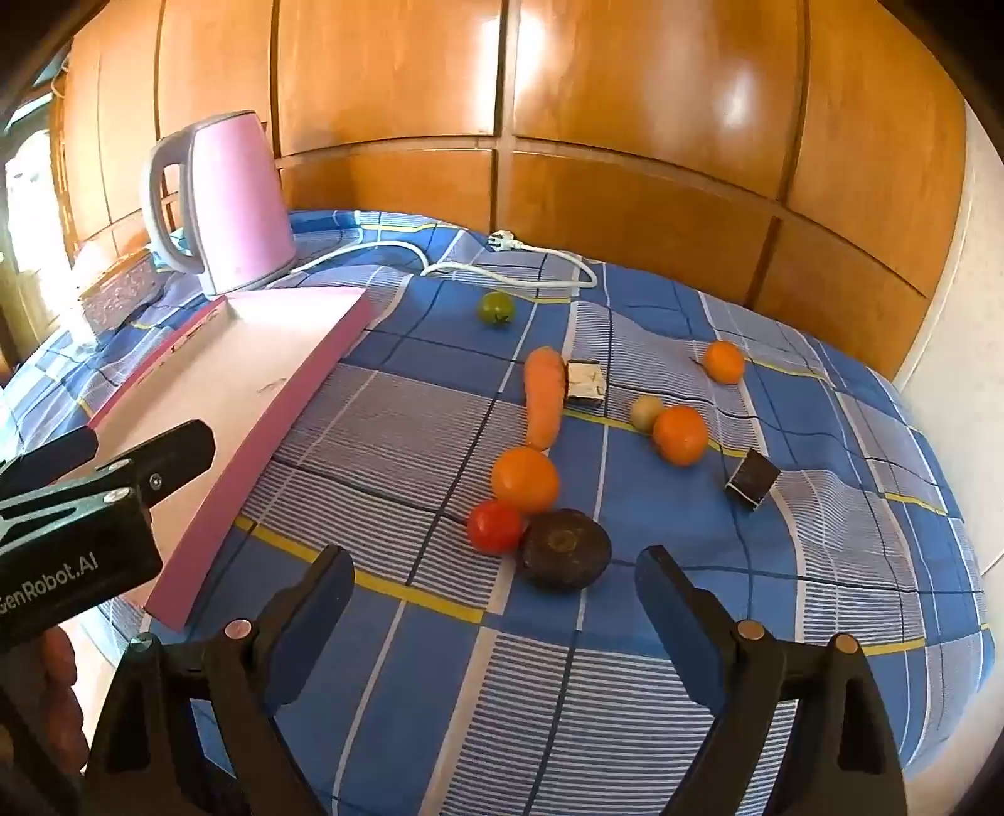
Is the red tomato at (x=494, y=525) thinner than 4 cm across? Yes
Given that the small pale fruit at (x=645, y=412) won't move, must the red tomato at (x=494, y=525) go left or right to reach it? Right
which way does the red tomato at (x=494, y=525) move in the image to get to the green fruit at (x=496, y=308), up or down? Up
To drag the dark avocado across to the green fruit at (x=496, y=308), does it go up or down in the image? Up
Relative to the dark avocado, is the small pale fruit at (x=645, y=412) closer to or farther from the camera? Farther
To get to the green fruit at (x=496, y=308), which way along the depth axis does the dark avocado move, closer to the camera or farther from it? Farther
